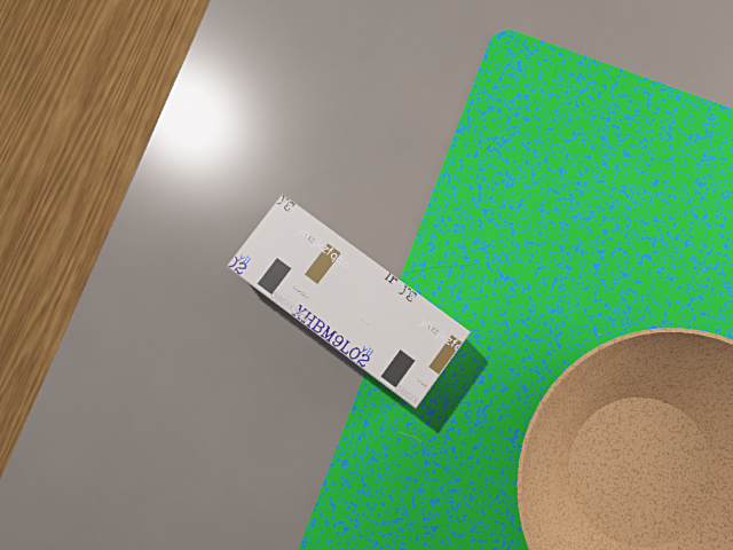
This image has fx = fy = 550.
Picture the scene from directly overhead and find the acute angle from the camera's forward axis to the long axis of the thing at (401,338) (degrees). about 52 degrees
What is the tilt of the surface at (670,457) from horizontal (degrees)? about 0 degrees
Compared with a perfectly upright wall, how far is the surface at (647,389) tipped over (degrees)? about 49 degrees
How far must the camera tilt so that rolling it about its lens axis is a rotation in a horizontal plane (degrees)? about 6 degrees
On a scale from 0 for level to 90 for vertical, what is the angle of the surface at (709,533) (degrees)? about 41 degrees
